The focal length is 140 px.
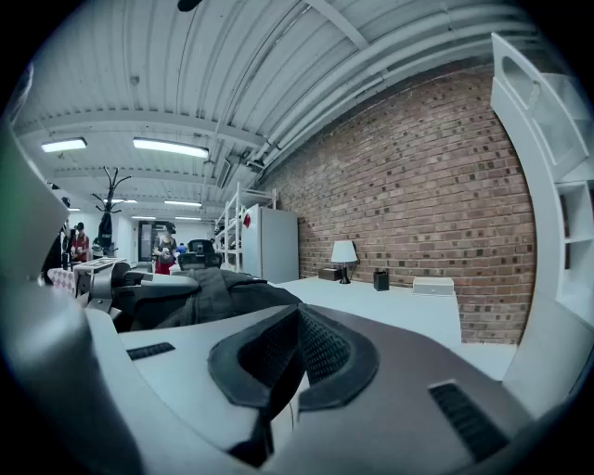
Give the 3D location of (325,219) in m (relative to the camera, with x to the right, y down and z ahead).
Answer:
(0.293, -0.171, 1.482)

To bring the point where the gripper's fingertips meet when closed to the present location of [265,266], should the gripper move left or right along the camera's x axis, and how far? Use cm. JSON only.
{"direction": "left", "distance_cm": 33.2}

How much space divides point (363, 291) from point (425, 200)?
76.8cm

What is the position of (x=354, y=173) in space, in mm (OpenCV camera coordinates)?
(527, -588, 1205)

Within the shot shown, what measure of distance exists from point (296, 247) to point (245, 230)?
2.168ft

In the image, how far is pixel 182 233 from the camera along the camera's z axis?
4.11m

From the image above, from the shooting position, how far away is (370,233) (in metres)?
1.09

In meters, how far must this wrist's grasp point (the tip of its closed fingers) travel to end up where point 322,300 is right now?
0.79

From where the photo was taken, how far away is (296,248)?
171.3cm

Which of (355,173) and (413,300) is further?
(355,173)

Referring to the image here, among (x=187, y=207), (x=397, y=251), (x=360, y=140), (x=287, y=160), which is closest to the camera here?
(x=397, y=251)

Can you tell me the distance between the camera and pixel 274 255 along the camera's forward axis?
4.943 feet

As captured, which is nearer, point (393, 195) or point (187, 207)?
point (393, 195)

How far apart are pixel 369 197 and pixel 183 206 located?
549.0 centimetres

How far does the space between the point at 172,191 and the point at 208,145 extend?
2.97 meters

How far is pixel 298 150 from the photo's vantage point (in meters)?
1.89

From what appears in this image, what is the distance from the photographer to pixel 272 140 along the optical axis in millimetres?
1682

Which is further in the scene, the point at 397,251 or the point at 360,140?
the point at 360,140

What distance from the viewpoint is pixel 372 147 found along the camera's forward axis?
1.04 meters

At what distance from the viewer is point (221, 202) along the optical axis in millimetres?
4588

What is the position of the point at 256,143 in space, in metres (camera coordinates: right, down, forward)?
(-0.672, -1.494, 1.986)

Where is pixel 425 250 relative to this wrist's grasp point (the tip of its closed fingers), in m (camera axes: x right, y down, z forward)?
(0.870, 0.047, 0.646)

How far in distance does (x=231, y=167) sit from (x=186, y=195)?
3010mm

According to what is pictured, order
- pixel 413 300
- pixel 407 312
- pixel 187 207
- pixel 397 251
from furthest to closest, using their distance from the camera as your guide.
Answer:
1. pixel 187 207
2. pixel 397 251
3. pixel 413 300
4. pixel 407 312

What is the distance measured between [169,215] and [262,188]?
149.13 inches

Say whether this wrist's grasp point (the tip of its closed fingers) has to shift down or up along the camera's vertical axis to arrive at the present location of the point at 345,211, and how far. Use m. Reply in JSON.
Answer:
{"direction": "up", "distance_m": 0.275}

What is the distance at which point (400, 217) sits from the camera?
896 millimetres
